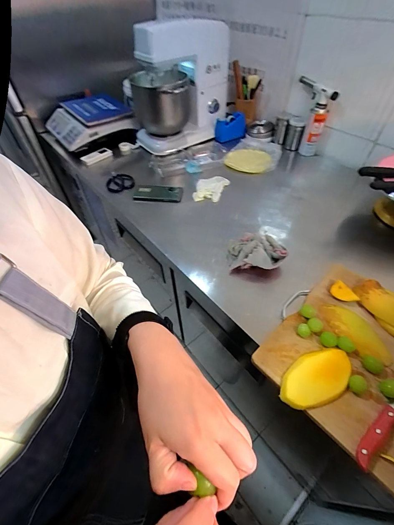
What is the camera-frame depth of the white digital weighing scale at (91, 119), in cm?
113.8
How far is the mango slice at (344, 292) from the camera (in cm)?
57.2
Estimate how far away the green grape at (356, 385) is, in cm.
45.0
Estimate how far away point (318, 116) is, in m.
0.952
